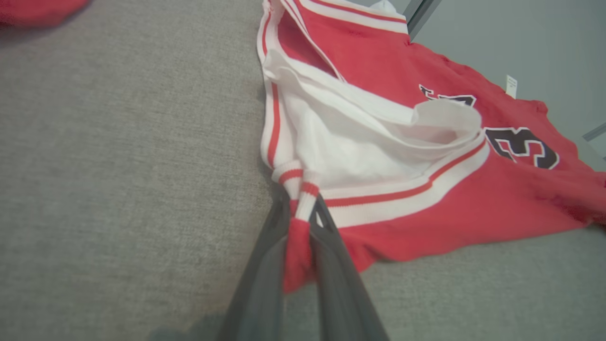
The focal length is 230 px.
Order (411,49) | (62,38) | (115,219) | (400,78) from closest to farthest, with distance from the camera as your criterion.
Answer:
(115,219), (62,38), (400,78), (411,49)

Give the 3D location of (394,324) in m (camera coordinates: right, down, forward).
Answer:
(0.040, 0.063, 0.100)

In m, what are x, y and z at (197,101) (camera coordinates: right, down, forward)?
(-0.056, -0.042, 0.122)

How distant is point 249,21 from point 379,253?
195 mm

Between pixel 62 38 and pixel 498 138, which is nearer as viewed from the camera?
pixel 62 38

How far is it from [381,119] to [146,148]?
0.117 metres

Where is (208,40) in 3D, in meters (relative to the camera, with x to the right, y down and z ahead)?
(-0.063, -0.093, 0.151)

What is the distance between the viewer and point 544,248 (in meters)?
0.161

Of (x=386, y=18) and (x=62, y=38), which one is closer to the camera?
(x=62, y=38)

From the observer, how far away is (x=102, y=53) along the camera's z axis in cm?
11.7

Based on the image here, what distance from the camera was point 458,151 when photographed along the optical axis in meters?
0.134

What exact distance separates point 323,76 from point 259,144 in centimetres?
5.3

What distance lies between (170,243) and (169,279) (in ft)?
0.042

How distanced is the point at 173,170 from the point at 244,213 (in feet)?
0.117

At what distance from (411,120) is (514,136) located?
15.3cm

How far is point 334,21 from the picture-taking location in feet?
0.670

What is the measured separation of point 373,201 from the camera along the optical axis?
0.379 ft

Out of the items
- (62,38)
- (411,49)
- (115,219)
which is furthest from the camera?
(411,49)

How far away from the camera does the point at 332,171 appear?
108 mm

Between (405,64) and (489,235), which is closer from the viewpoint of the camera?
(489,235)

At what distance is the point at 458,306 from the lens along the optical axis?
115mm

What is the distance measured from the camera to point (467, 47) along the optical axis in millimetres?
613

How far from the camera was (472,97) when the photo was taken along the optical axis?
221 mm
